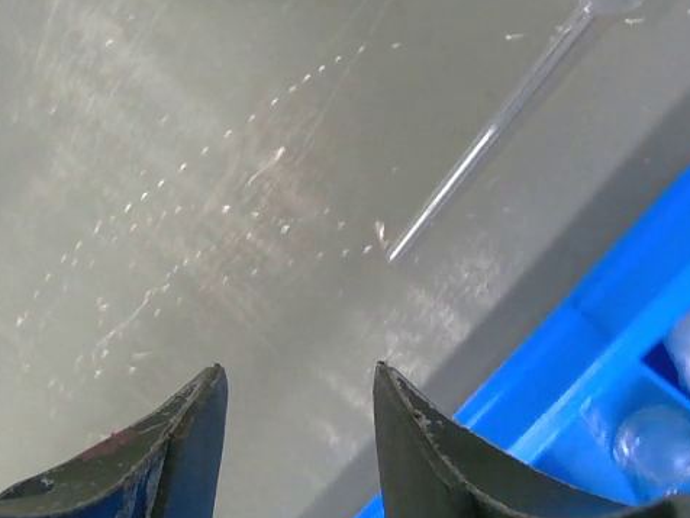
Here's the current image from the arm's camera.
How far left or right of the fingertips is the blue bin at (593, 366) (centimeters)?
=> 10.3 cm right
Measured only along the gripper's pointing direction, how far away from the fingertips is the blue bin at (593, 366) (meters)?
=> 0.031 m
